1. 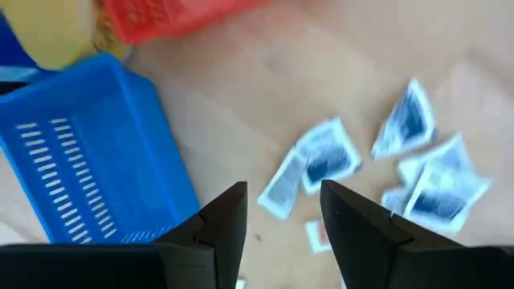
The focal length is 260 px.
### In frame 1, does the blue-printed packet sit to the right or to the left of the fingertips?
Right.

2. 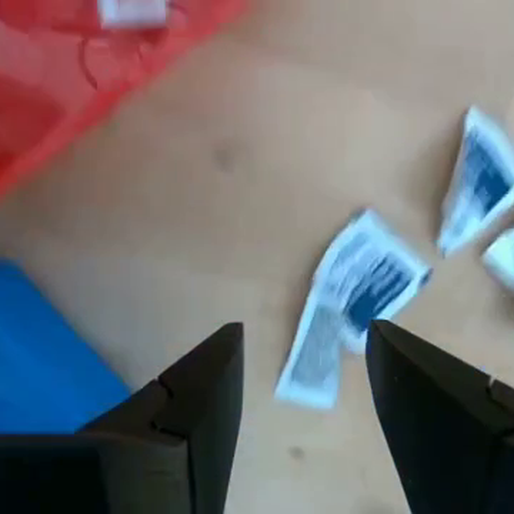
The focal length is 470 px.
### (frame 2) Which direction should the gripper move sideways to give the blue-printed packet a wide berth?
Left.

